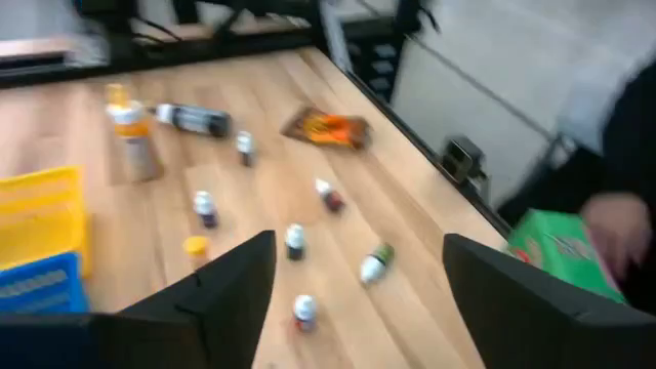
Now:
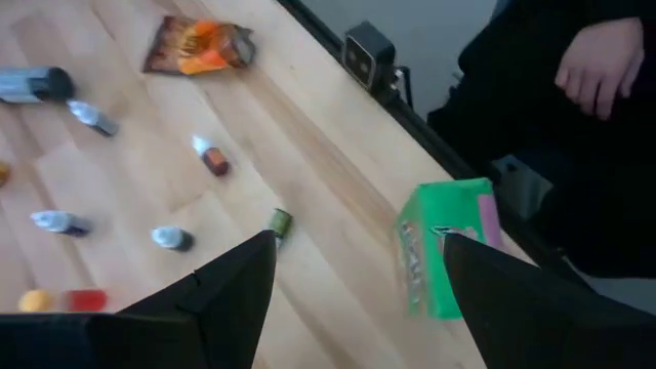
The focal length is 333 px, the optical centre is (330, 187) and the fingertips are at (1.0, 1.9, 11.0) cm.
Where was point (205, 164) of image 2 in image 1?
[324, 201]
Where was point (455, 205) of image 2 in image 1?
[565, 223]
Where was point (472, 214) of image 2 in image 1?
[579, 231]
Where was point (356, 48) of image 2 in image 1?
[454, 150]
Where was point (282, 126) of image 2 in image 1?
[386, 192]
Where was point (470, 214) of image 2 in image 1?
[578, 231]
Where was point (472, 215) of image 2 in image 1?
[579, 232]
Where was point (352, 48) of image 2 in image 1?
[450, 150]
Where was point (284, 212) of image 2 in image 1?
[389, 246]
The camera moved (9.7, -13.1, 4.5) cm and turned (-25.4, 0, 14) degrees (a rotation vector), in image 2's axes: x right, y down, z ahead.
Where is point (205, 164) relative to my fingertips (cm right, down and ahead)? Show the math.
In image 1: (324, 201)
Lens distortion: small
Without the rotation = (324, 201) rotated by (25.4, 0, -14) degrees = (308, 49)
Disparity in y = 49 - 164 = -115 px
Pixels from centre = 49 - 187 = -138 px
Depth = (focal length · move down - pixels from centre · move ahead) / disparity = (333 · (-13.1) - (-138) · 4.5) / (-115) = (-4362.3 - (-621)) / (-115) = -3741.3 / (-115) = 32.5 cm
Right of the camera = (x - centre x) · depth / focal length = (205 - 330) · 32.5 / 333 = -12.2 cm
Down from the camera = (y - centre y) · depth / focal length = (164 - 187) · 32.5 / 333 = -2.2 cm
From the fingertips = (right, down, depth) - fingertips = (-12.2, -2.2, 32.5) - (1.0, 1.9, 11.0) = (-13.2, -4.1, 21.5) cm
Between the fingers? no
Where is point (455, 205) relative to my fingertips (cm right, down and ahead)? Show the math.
In image 1: (565, 223)
Lens distortion: small
Without the rotation = (565, 223) rotated by (25.4, 0, -14) degrees = (570, 6)
Disparity in y = 6 - 205 = -199 px
Pixels from centre = 6 - 187 = -181 px
Depth = (focal length · move down - pixels from centre · move ahead) / disparity = (333 · (-13.1) - (-181) · 4.5) / (-199) = (-4362.3 - (-814.5)) / (-199) = -3547.8 / (-199) = 17.8 cm
Right of the camera = (x - centre x) · depth / focal length = (455 - 330) · 17.8 / 333 = 6.7 cm
Down from the camera = (y - centre y) · depth / focal length = (205 - 187) · 17.8 / 333 = 1.0 cm
From the fingertips = (right, down, depth) - fingertips = (6.7, 1.0, 17.8) - (1.0, 1.9, 11.0) = (5.7, -0.9, 6.8) cm
Between the fingers? no
